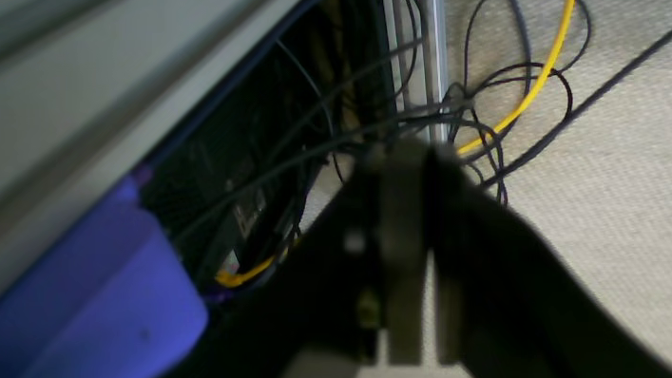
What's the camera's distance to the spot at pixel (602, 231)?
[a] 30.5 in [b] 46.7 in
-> [a] 30.5 in
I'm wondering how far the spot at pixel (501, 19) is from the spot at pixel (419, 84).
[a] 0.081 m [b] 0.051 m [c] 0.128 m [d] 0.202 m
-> [c] 0.128 m
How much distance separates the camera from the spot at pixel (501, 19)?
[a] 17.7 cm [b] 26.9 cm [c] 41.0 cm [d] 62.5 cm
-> [d] 62.5 cm
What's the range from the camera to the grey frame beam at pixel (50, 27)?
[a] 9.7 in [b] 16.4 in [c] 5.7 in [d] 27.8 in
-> [c] 5.7 in
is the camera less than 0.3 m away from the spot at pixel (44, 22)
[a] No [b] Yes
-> [b] Yes
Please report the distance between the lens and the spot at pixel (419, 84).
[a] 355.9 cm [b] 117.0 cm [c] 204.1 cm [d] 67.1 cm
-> [d] 67.1 cm
